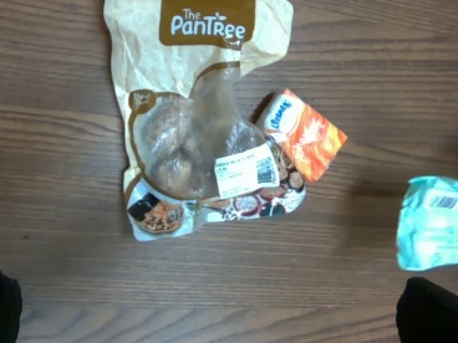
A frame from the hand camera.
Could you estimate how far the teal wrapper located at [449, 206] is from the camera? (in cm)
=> 30.8cm.
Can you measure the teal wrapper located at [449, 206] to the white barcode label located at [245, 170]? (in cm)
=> 15.9cm.
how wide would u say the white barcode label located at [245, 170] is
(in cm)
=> 3.1cm.
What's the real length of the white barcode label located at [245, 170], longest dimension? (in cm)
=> 4.6cm.
